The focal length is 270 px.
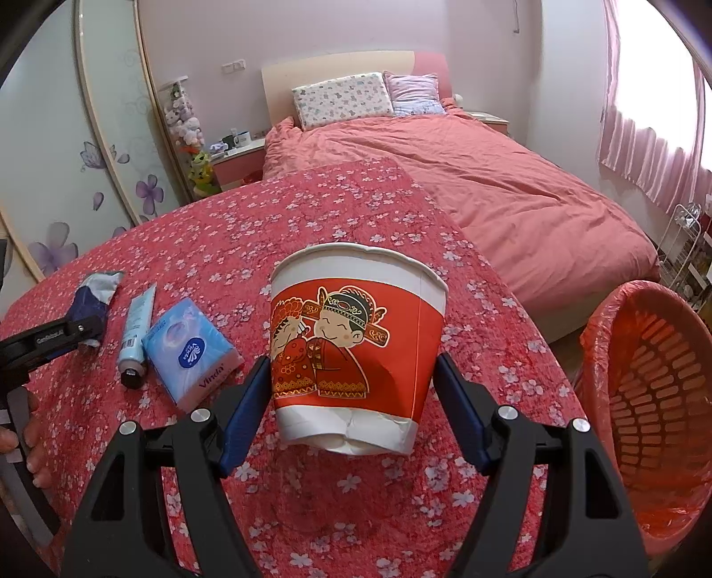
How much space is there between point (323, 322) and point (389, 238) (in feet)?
0.487

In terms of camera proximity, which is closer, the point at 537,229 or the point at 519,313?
the point at 519,313

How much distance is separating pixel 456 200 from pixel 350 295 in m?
0.769

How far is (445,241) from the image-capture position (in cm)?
22.2

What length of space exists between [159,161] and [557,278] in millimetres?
2290

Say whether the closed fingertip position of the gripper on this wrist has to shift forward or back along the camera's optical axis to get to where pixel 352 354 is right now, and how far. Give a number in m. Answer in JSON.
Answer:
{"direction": "back", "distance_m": 0.037}

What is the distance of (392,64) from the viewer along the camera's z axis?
5.020 feet

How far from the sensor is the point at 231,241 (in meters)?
0.255

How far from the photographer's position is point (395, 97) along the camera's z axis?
5.302 feet

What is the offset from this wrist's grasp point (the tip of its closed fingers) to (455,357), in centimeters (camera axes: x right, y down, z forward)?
(5.5, 0.2, 1.7)

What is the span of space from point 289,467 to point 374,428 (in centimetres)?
6.1

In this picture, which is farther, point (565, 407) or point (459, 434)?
point (565, 407)

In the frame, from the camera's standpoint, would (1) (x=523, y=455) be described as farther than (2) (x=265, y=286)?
No

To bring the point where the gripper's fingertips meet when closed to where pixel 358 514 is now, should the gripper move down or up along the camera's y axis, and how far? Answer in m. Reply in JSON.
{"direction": "down", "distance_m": 0.064}

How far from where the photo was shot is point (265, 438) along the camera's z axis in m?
0.122

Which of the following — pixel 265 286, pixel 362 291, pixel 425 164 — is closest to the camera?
pixel 362 291

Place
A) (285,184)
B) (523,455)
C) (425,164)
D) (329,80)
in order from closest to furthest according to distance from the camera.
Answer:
1. (523,455)
2. (285,184)
3. (425,164)
4. (329,80)

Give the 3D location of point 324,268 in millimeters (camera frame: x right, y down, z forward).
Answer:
(-13, -8, 108)

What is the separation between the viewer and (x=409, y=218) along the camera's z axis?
0.249 m

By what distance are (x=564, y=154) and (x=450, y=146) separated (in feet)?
5.748

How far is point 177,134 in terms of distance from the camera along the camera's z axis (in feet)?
4.682

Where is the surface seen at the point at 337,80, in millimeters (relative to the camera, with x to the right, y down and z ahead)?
(-137, -1441, 1488)

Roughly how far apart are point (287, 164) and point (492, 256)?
96.2 centimetres

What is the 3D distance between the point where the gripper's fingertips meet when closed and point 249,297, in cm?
10.9

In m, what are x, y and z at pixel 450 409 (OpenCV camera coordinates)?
(0.034, 0.044, 0.090)

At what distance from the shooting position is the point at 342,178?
1.086 ft

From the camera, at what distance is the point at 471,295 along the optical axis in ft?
0.582
